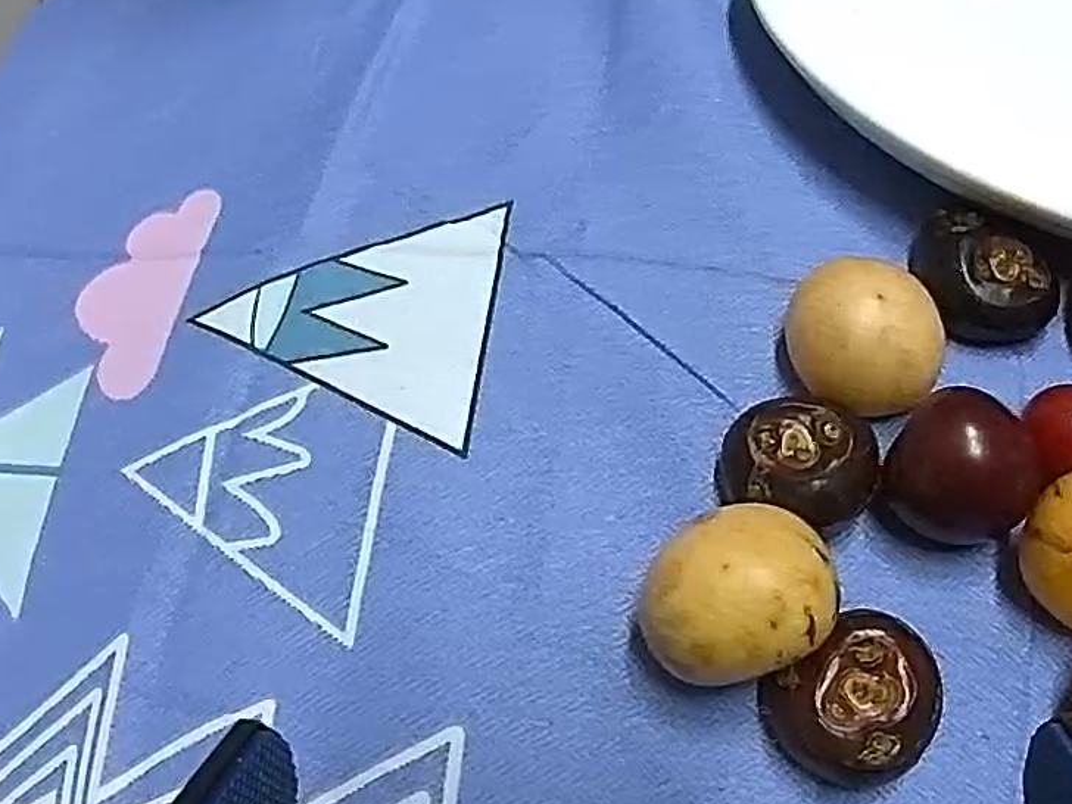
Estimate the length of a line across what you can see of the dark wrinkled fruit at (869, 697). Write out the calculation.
True span ≈ 4.2 cm
Endpoints: (792, 760), (928, 649)
Apparent span = √((928 - 792)² + (760 - 649)²) = 176 px
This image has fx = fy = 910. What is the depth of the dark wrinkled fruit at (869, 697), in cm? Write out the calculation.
Distance from the camera = focal length · true span / apparent span = 910 · 4.2 / 176 = 21.7 cm
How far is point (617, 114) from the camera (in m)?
0.31
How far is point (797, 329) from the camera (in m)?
0.24
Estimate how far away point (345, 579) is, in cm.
23.7
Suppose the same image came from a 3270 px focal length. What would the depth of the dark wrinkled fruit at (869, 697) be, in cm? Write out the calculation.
Distance from the camera = focal length · true span / apparent span = 3270 · 4.2 / 176 = 78.0 cm
